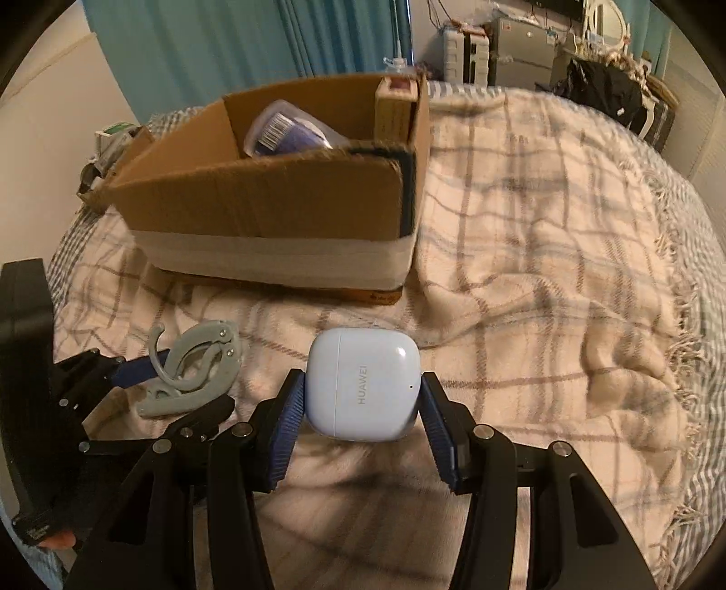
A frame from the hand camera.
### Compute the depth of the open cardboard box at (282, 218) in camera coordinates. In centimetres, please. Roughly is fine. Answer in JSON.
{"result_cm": 13}

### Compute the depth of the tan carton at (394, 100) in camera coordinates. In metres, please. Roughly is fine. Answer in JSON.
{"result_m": 0.16}

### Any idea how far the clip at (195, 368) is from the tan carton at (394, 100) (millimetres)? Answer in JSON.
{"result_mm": 237}

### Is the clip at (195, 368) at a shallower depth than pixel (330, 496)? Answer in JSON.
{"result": false}

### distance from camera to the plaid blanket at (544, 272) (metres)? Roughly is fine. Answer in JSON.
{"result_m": 0.17}

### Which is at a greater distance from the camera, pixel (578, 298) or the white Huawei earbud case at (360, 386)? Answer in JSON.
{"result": "pixel (578, 298)"}

